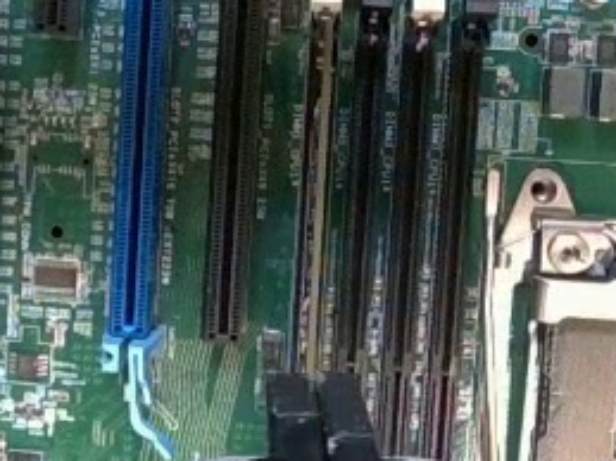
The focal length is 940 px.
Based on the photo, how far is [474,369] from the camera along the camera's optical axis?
0.695 ft

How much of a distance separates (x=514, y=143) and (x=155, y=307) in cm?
8.7

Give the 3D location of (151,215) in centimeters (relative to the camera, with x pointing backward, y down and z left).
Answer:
(-20.2, -0.3, 3.4)

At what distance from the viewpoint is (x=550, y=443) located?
0.213m

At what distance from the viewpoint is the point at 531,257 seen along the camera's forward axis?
20.7cm

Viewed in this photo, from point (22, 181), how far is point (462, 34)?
102 mm

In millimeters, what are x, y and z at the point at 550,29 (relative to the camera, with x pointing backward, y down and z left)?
(-204, -44, -52)

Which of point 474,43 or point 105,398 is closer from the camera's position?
point 474,43

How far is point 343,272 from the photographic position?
209mm

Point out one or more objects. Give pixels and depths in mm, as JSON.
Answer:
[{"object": "motherboard", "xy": [74, 153], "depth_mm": 208}]

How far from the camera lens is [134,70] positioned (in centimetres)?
19.6

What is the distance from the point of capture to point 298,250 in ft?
0.686

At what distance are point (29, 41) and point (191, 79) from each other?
0.124 ft

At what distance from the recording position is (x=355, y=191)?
20.6 cm

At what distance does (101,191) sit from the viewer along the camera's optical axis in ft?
0.685

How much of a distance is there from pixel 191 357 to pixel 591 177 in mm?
97
